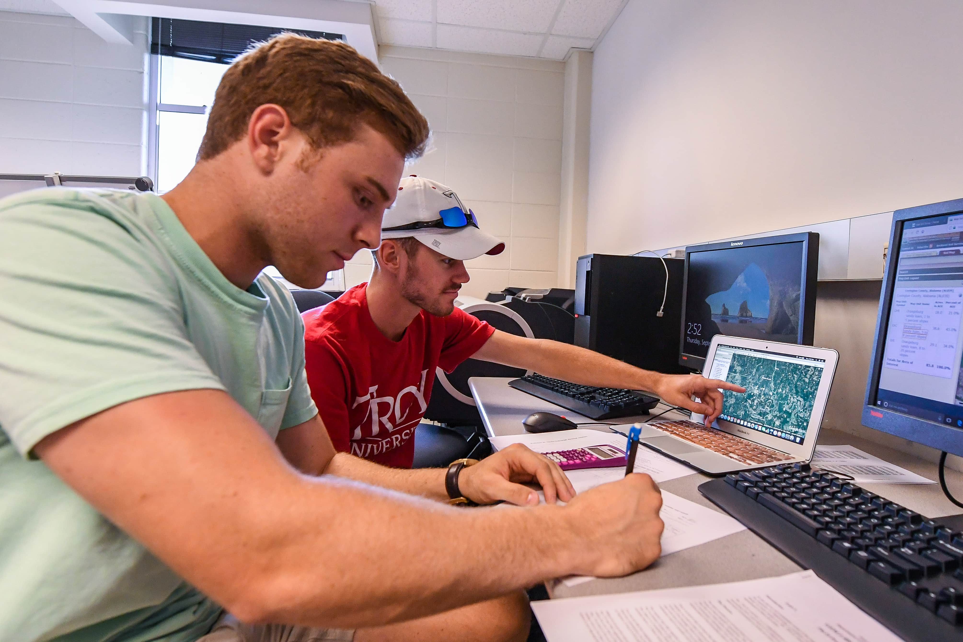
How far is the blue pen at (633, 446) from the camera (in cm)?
65.5
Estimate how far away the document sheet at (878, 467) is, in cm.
81.7
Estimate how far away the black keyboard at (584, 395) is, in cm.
121.1
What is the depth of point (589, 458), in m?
0.82
